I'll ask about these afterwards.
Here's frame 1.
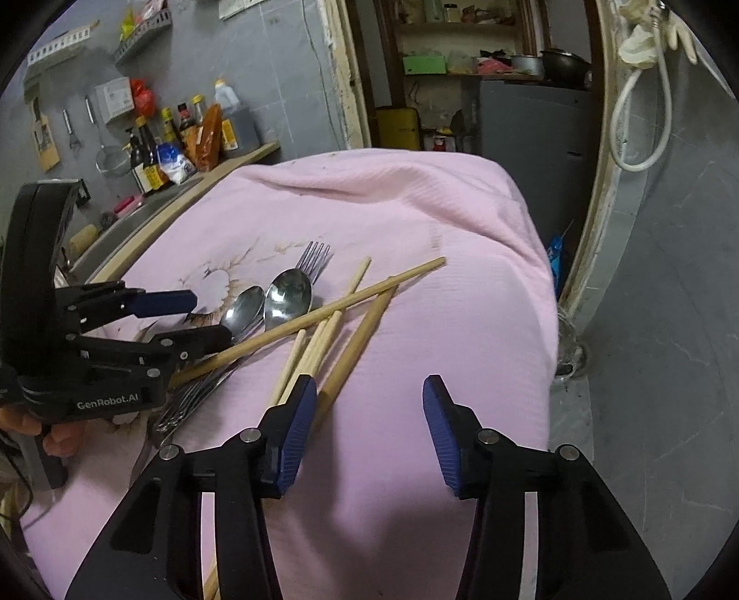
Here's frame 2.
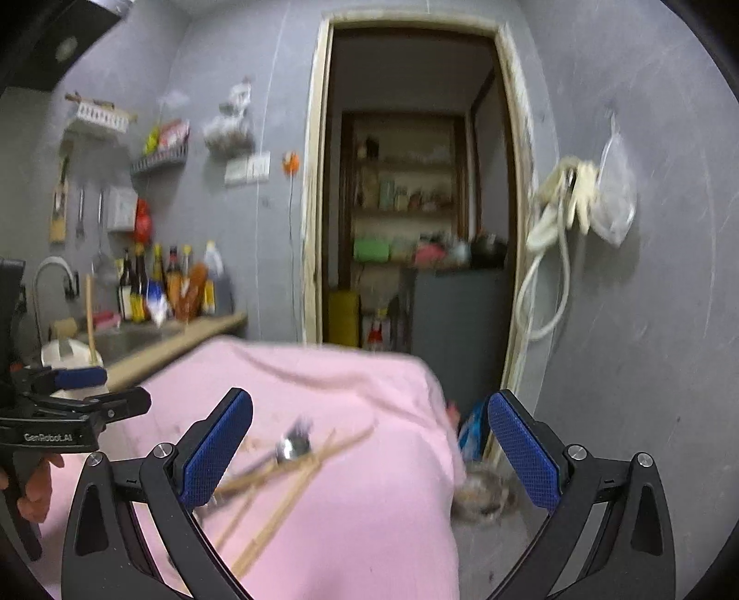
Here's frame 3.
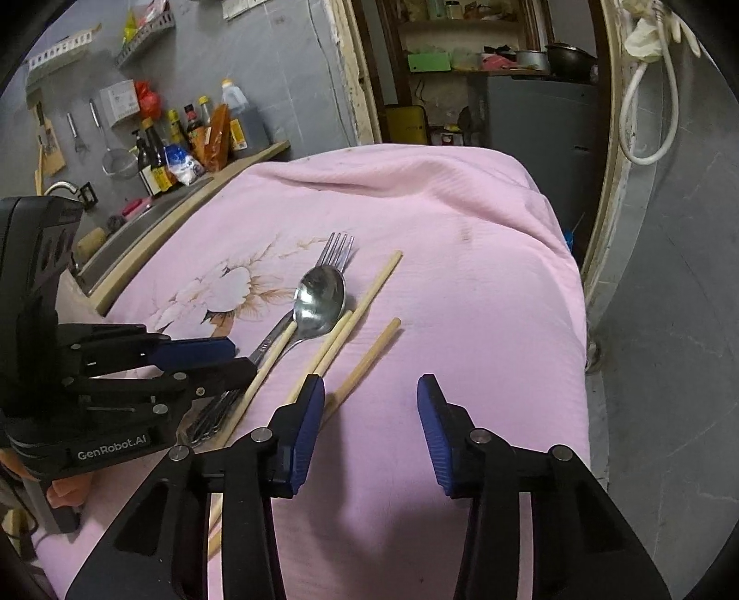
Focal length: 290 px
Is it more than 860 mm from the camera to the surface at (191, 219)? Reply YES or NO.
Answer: NO
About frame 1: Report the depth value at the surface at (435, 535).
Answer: It's roughly 82 mm from the lens.
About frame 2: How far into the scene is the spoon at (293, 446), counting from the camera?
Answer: Around 279 mm.
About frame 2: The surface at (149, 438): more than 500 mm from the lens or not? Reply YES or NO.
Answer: NO
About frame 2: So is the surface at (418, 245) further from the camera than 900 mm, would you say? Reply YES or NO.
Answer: YES
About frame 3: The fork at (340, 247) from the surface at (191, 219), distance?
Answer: It's about 313 mm.
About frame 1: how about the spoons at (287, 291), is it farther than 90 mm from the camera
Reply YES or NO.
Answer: YES
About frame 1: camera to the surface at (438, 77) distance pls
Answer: That's 1328 mm.
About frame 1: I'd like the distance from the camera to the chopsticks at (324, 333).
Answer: Depth: 164 mm.
